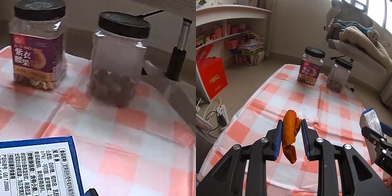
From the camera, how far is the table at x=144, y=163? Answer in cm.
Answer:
33.8
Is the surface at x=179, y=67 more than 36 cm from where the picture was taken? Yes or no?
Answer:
Yes
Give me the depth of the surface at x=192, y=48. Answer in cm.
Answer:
121.3
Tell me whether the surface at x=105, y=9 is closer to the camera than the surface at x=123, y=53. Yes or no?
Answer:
No
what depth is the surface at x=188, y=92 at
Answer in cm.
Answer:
91.0
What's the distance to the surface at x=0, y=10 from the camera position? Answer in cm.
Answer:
128.8
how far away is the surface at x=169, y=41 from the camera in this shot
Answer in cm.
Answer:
123.9
